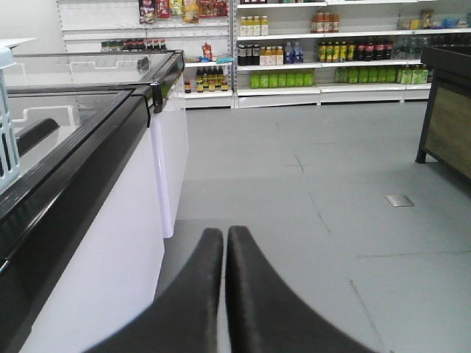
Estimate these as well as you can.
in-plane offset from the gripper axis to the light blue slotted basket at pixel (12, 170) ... 0.242 meters to the left, 0.095 meters down.
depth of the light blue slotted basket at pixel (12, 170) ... 0.421 meters.
